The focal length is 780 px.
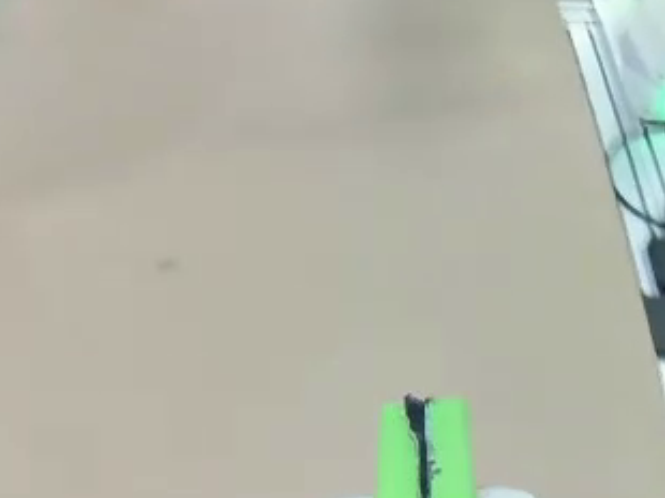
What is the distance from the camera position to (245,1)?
761 mm

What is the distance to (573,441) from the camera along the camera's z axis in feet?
1.602

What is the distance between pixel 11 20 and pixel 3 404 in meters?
0.446

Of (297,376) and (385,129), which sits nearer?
(297,376)

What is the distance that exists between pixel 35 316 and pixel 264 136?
0.794 feet

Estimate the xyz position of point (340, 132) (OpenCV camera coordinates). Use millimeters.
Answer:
(6, -99, 652)

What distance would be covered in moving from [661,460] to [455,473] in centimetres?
40.8

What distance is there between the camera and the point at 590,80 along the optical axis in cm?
89.2

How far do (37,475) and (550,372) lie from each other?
1.172 feet

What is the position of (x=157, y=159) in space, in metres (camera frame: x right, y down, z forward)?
(-0.148, -0.074, 0.639)

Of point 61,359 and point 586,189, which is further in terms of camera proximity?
point 586,189

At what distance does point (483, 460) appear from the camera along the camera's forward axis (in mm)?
484

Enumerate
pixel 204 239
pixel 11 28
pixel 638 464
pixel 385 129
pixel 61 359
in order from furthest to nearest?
pixel 11 28 > pixel 385 129 > pixel 204 239 > pixel 61 359 > pixel 638 464

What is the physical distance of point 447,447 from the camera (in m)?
0.140

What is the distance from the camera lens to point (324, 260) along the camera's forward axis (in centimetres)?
57.7

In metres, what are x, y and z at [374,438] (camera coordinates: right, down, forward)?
(0.027, 0.124, 0.496)

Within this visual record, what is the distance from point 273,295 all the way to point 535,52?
1.166 feet

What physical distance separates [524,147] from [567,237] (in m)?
0.097

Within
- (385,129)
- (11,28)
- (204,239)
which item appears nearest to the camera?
(204,239)

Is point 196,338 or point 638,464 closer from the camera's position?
point 638,464

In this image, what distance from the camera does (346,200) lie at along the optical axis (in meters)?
0.609

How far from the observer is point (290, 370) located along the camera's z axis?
52.6cm

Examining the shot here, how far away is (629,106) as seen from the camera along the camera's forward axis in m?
0.867
